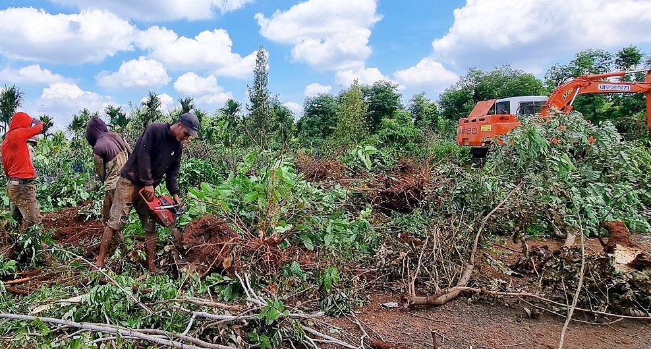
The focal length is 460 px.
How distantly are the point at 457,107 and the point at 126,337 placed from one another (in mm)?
25217

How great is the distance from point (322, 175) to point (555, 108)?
142 inches

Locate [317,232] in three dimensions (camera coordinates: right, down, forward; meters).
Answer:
(-0.07, 0.55, 4.38)

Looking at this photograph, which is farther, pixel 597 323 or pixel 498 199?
pixel 498 199

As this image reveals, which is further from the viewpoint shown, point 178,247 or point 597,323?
point 178,247

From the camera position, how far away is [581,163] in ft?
21.4

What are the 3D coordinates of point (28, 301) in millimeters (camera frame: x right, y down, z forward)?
(-2222, 952, 3422)

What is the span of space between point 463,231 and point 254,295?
84.6 inches

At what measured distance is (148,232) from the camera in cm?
431

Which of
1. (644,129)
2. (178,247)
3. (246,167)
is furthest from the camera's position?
(644,129)

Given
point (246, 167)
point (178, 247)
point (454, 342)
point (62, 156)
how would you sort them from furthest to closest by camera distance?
point (62, 156) → point (246, 167) → point (178, 247) → point (454, 342)

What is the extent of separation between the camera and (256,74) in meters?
20.3

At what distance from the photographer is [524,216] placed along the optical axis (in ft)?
14.9

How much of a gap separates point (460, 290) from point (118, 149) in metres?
3.60

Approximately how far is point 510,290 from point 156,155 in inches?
128

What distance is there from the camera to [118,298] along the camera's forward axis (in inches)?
120

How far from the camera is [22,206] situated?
16.0ft

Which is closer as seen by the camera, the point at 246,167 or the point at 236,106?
the point at 246,167

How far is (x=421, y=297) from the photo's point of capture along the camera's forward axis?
3704 millimetres

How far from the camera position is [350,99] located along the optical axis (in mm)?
18095

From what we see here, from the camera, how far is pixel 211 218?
405 centimetres

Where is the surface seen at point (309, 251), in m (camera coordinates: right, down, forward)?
(-0.15, 0.72, 4.27)

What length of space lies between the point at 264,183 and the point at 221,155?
5480 millimetres
